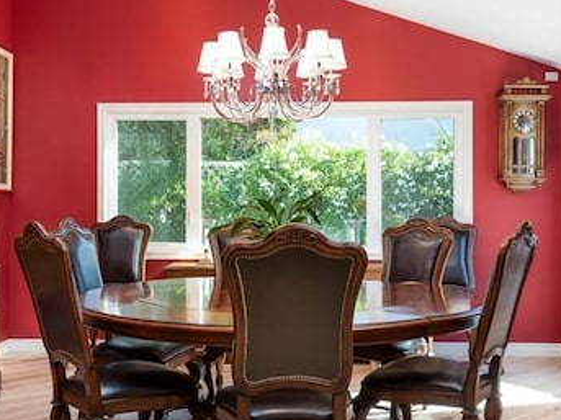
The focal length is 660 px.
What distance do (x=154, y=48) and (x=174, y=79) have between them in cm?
30

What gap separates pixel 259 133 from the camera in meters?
4.80

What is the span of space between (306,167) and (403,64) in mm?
1112

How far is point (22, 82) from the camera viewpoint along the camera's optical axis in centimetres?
536

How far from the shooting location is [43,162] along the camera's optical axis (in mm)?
5377

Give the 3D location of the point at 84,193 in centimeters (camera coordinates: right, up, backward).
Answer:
(-159, 13, -536)

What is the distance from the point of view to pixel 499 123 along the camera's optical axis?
202 inches

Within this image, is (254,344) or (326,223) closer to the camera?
(254,344)

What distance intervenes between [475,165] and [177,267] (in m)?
2.42

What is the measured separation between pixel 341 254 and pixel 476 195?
3294 millimetres

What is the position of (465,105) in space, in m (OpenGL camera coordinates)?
(1.45, 0.82, -5.19)

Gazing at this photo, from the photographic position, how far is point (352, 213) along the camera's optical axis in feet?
17.4

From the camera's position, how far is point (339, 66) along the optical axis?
3.31 metres

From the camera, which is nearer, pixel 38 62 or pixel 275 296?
pixel 275 296

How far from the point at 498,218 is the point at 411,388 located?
283cm

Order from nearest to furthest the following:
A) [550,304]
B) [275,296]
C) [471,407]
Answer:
[275,296] → [471,407] → [550,304]

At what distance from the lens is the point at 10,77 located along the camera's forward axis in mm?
5276

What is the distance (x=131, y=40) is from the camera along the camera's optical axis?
533 cm

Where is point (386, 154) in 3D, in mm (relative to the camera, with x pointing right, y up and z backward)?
(848, 445, -5290)

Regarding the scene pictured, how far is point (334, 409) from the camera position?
7.51 feet

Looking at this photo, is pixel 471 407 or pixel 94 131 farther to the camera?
pixel 94 131

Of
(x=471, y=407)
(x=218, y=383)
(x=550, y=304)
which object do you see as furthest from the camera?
(x=550, y=304)

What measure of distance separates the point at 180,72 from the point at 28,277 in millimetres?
2957
